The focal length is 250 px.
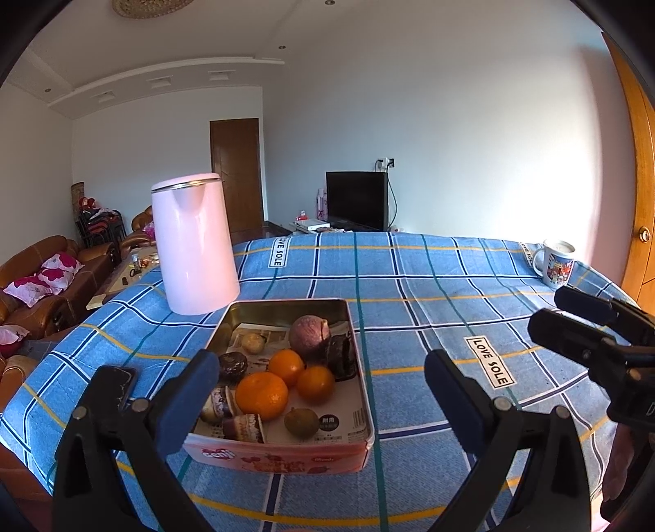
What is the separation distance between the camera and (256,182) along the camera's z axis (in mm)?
4176

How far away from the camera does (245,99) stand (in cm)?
342.6

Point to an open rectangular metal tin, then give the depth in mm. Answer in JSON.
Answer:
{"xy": [283, 452], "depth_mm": 132}

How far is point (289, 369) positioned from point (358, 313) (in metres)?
0.162

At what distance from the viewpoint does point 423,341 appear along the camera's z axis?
0.292 m

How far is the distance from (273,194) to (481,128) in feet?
11.506

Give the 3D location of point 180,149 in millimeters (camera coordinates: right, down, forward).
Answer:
(-2274, -2119, 3210)

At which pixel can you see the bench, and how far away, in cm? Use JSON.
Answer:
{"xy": [450, 287], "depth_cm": 42.1}

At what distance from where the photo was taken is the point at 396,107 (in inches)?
57.26

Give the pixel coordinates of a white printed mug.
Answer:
(555, 263)

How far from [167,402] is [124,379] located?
0.797 feet

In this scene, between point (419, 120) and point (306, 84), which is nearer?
point (419, 120)

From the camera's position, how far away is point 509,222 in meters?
1.051

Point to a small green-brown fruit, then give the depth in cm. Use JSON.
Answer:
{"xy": [301, 422], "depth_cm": 17.5}

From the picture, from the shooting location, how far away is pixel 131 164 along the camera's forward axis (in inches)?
110.85

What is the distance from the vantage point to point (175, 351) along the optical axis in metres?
0.275

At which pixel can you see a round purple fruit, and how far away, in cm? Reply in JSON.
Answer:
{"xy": [309, 336], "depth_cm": 24.9}

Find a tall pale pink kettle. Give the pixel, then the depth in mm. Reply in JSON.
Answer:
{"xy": [195, 246], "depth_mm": 338}

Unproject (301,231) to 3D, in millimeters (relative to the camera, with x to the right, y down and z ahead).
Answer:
(-188, -487, 2447)

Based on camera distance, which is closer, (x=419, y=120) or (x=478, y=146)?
(x=478, y=146)

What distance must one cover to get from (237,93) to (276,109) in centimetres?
99.5

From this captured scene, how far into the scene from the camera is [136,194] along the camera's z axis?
3.054m

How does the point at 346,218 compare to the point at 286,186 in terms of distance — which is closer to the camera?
the point at 346,218
